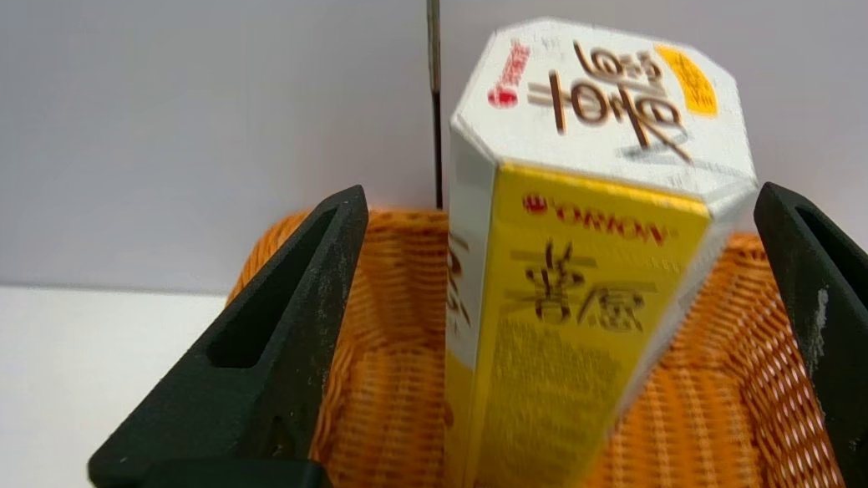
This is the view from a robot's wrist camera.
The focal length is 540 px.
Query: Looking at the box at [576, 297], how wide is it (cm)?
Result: Approx. 5.9 centimeters.
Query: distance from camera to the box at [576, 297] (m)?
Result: Approx. 0.121 meters.
